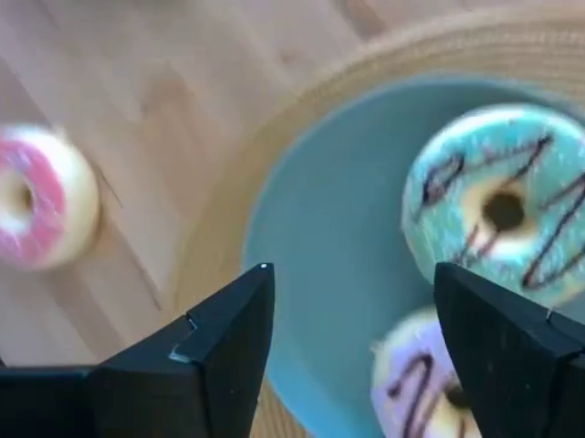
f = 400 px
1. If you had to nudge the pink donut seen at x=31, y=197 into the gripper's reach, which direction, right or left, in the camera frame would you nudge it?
Right.
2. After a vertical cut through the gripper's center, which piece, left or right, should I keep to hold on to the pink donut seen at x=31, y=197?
Left.
